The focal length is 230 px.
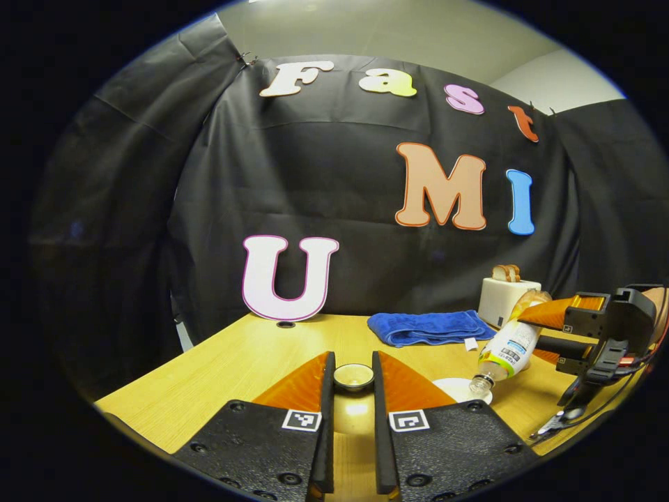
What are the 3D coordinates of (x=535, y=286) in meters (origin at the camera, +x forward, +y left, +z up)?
(0.452, -0.592, -0.120)

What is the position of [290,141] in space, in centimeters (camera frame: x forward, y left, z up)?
(70.5, 16.8, 44.4)

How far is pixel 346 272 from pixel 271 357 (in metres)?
0.411

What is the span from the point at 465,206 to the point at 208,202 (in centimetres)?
89.1

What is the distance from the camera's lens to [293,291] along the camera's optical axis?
2.413 feet

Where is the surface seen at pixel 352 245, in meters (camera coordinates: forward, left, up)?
(0.717, -0.057, 0.019)

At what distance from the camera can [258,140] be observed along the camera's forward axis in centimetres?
71.0

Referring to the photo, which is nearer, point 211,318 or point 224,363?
point 224,363

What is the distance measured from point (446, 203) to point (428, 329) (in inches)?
18.41

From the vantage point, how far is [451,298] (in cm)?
71.7

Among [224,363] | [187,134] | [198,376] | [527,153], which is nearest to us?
[198,376]

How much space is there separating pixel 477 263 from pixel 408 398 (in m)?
0.803

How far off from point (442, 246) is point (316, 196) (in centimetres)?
46.7

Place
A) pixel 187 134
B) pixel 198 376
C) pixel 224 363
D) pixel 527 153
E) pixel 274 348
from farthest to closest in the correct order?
1. pixel 527 153
2. pixel 187 134
3. pixel 274 348
4. pixel 224 363
5. pixel 198 376

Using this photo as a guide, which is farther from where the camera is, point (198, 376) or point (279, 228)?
point (279, 228)

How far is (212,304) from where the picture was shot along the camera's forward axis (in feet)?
2.129

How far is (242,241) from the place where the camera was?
71.5cm

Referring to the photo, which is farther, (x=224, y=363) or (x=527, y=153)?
(x=527, y=153)

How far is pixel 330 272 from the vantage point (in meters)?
0.723

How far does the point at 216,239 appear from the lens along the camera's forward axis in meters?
0.669

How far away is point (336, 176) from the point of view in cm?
70.5

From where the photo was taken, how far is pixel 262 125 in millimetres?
708

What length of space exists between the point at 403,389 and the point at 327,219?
2.168 feet
